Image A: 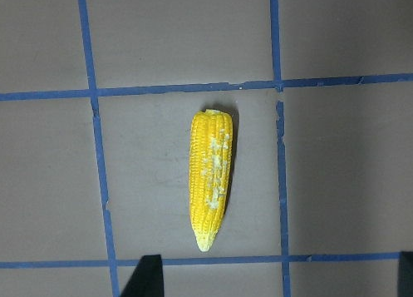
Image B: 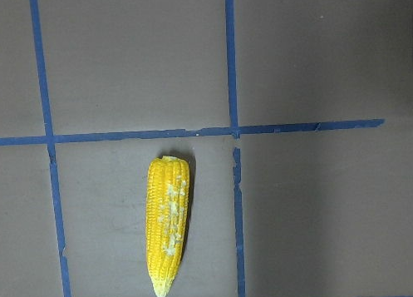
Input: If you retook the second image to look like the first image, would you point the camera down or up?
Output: Down.
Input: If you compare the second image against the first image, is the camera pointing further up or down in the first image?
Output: Down.
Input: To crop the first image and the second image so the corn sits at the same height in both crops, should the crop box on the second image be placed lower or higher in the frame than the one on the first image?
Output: Lower.
